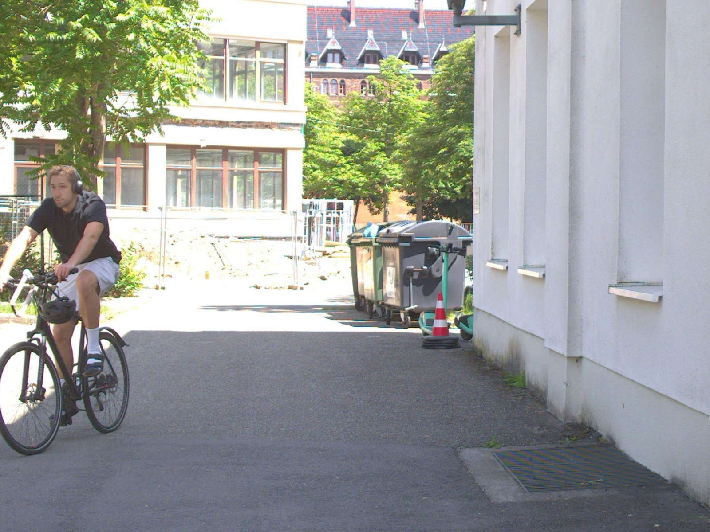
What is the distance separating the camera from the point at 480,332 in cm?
1807

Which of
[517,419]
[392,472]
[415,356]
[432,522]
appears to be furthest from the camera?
[415,356]

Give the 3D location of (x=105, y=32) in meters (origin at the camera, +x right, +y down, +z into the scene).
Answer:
(-4.16, -3.88, 25.35)

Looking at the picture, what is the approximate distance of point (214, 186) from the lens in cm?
6803

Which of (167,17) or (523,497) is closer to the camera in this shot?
(523,497)

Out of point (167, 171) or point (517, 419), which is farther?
point (167, 171)

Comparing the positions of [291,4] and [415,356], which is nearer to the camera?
[415,356]

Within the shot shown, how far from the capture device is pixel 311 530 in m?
7.36

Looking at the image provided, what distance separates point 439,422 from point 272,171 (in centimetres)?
4876

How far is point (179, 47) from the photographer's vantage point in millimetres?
27724

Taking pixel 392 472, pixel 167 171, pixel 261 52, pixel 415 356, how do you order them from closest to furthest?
1. pixel 392 472
2. pixel 415 356
3. pixel 167 171
4. pixel 261 52

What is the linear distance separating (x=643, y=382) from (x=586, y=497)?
3.92 ft

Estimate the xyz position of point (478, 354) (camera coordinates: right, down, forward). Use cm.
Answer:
(132, 94, 1620)

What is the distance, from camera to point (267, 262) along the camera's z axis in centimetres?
4704

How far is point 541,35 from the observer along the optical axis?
517 inches

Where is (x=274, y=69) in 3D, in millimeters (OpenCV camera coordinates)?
(-3154, -7623, 59366)

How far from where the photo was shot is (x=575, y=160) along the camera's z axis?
35.4 feet

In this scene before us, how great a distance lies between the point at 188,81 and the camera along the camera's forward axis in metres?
26.2

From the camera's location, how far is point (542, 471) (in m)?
9.04

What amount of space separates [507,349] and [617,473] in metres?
6.17

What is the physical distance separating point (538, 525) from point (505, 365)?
7573mm

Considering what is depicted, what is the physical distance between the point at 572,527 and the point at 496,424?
12.4ft

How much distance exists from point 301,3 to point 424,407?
49.0 m
